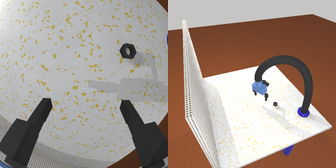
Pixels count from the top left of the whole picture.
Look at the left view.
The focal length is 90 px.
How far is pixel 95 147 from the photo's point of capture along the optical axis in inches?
9.76

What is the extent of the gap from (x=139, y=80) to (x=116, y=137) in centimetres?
20.2

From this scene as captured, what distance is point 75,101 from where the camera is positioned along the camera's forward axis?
7.82 inches

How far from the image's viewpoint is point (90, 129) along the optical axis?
22.2 cm

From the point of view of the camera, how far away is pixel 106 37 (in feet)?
0.53

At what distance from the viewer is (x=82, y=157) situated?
0.27 m

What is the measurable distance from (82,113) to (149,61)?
0.22 meters

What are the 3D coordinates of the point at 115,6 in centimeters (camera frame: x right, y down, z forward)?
(7.5, -19.3, 13.8)

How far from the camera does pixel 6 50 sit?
0.526ft

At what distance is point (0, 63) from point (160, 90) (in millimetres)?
511

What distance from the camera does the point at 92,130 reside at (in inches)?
8.78

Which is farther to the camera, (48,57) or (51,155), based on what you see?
(51,155)

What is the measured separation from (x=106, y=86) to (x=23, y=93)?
0.22 meters

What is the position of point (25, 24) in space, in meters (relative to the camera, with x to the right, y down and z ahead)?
(-0.155, -0.155, 0.146)

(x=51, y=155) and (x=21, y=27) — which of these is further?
(x=51, y=155)

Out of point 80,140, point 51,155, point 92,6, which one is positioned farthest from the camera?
point 51,155

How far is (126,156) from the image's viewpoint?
1.44m
